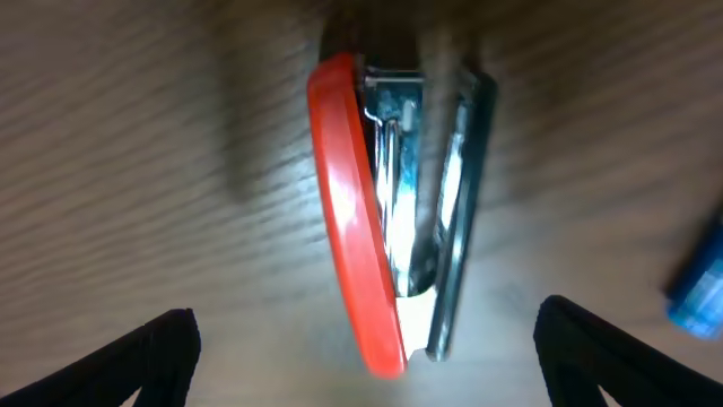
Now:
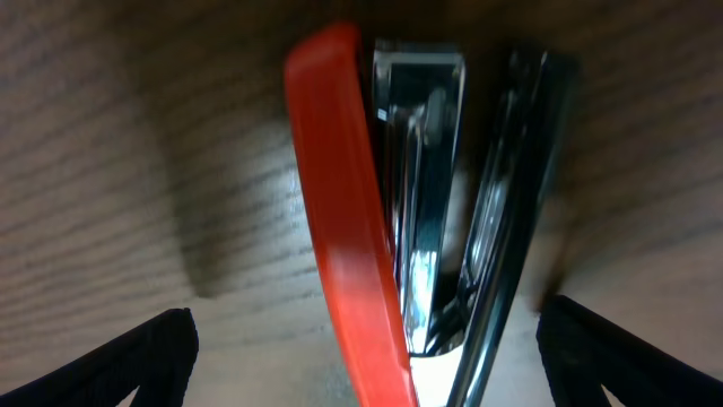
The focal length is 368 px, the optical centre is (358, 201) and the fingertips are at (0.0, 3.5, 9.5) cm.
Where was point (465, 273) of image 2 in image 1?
[437, 234]
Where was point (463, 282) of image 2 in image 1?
[436, 241]
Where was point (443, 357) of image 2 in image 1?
[421, 296]
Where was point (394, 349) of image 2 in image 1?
[384, 295]
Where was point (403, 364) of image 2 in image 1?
[391, 305]
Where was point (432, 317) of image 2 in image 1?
[412, 264]
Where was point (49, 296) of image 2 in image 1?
[102, 261]
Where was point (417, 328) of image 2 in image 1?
[400, 274]
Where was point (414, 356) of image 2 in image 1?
[398, 297]
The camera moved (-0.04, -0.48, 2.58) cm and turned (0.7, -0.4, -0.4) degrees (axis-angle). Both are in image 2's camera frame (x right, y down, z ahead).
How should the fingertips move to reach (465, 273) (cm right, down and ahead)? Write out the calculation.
Match in image 1: (437, 234)
Lens distortion: small
Without the rotation = (437, 234) rotated by (-0.7, 0.4, 0.4) degrees = (440, 239)
Disparity in y = 239 − 273 = -34 px
Pixels from centre = 239 − 201 = 38 px
Depth = (focal length × move down − pixels from centre × move ahead) ÷ disparity = (368 × (-0.48) − 38 × 2.58) ÷ (-34) = (-176.64 − 98.04) ÷ (-34) = -274.68 ÷ (-34) = 8.1 cm
Right of the camera = (x − centre x) × depth ÷ focal length = (465 − 358) × 8.1 ÷ 368 = 2.4 cm
Down from the camera = (y − centre y) × depth ÷ focal length = (273 − 201) × 8.1 ÷ 368 = 1.6 cm
Offset = (right, down, depth) − fingertips = (2.4, 1.6, 8.1) − (0.0, 3.5, 9.5) = (2.4, -1.9, -1.4) cm
Between the fingers? no
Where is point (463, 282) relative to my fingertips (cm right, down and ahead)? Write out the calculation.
Match in image 1: (436, 241)
Lens distortion: small
Without the rotation = (436, 241) rotated by (-0.7, 0.4, 0.4) degrees = (439, 246)
Disparity in y = 246 − 282 = -36 px
Pixels from centre = 246 − 201 = 45 px
Depth = (focal length × move down − pixels from centre × move ahead) ÷ disparity = (368 × (-0.48) − 45 × 2.58) ÷ (-36) = (-176.64 − 116.1) ÷ (-36) = -292.74 ÷ (-36) = 8.1 cm
Right of the camera = (x − centre x) × depth ÷ focal length = (463 − 358) × 8.1 ÷ 368 = 2.3 cm
Down from the camera = (y − centre y) × depth ÷ focal length = (282 − 201) × 8.1 ÷ 368 = 1.8 cm
Offset = (right, down, depth) − fingertips = (2.3, 1.8, 8.1) − (0.0, 3.5, 9.5) = (2.3, -1.7, -1.4) cm
Between the fingers? no
